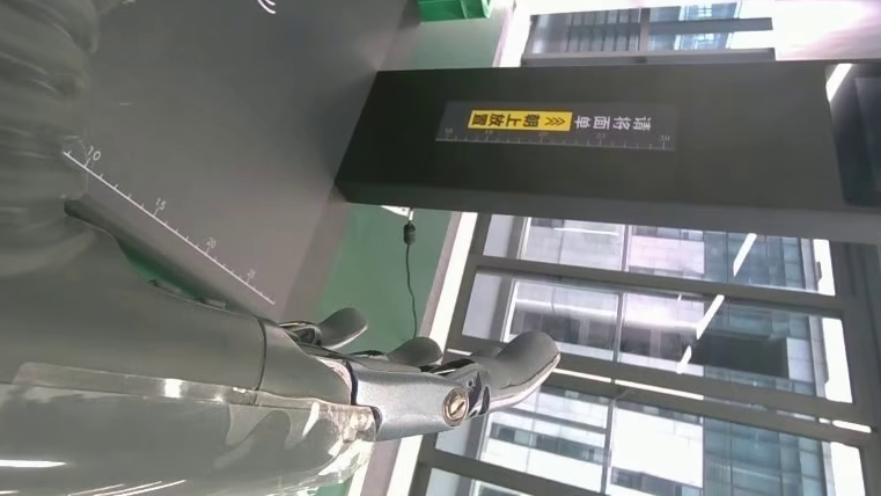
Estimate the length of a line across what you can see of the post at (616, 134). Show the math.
Physical size ≈ 42.4 cm
Endpoints: (361, 115), (837, 151)
Size in the image = √((837 − 361)² + (151 − 115)²) = 477 px
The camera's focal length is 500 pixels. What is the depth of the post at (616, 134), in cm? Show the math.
Depth = focal length × physical size ÷ size in the image = 500 × 42.4 ÷ 477 = 44.4 cm
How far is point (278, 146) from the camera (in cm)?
41.8
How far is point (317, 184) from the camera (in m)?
0.47
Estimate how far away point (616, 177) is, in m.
0.42
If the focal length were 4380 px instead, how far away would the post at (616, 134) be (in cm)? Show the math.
Depth = focal length × physical size ÷ size in the image = 4380 × 42.4 ÷ 477 = 389.3 cm
